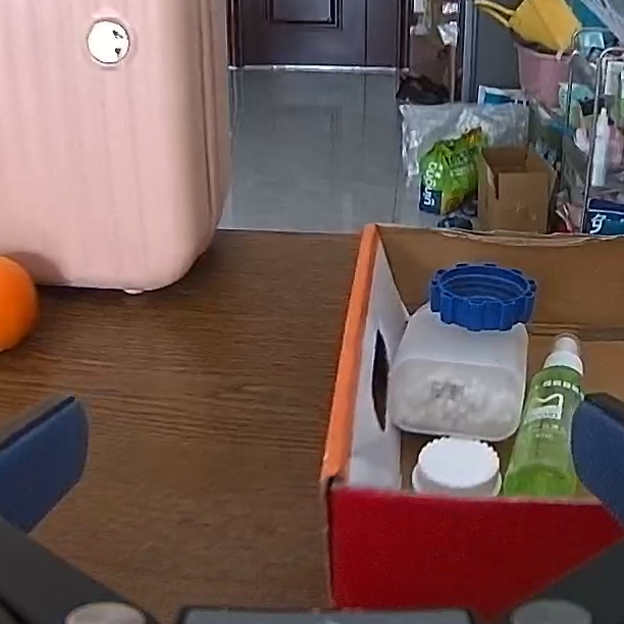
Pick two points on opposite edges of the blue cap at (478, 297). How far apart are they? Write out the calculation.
True size ≈ 5.3 cm
Edge pixels: (429, 297), (534, 297)
Size in the image = 534 - 429 = 105 px
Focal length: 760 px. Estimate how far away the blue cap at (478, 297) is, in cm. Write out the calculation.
Distance from the camera = focal length × true size / size in the image = 760 × 5.3 / 105 = 38.4 cm
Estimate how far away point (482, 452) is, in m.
0.34
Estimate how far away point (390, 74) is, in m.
4.64
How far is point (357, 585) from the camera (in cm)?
26.2
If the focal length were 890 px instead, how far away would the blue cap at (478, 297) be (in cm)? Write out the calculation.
Distance from the camera = focal length × true size / size in the image = 890 × 5.3 / 105 = 44.9 cm
